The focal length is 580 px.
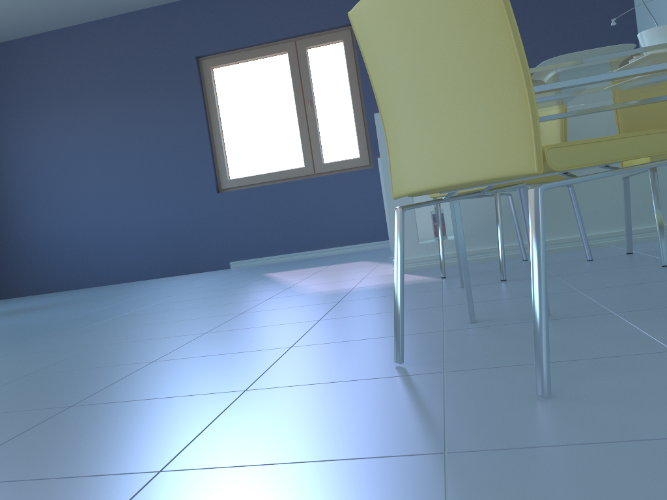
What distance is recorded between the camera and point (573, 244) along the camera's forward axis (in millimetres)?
2729

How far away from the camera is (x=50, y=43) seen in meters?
5.55

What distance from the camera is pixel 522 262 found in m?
2.58

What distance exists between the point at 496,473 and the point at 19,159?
615 cm

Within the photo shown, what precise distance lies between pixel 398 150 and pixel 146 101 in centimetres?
485

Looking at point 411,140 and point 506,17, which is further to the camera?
point 411,140

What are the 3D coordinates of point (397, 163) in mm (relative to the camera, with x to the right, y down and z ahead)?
(124, -169, 1128)

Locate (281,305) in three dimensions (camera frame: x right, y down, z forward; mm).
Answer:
(-209, 222, 2326)

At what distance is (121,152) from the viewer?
550 centimetres

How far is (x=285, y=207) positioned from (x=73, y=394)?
400 cm

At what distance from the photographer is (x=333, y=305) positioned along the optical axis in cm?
212

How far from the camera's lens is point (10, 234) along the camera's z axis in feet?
19.0

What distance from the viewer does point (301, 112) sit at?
520 cm

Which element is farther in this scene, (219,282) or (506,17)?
(219,282)

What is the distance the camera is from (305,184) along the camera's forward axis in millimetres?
5199

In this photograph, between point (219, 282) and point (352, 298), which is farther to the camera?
point (219, 282)

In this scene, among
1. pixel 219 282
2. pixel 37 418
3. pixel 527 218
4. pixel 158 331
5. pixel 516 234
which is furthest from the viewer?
pixel 219 282

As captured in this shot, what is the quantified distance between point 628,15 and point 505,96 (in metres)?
4.58

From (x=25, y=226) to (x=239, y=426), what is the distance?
5660mm

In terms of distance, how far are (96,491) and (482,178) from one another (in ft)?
2.37

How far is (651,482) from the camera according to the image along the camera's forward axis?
0.58 metres

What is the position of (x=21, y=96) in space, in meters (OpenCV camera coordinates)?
(-3.05, -1.51, 5.65)

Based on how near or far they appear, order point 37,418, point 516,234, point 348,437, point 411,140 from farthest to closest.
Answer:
1. point 516,234
2. point 37,418
3. point 411,140
4. point 348,437
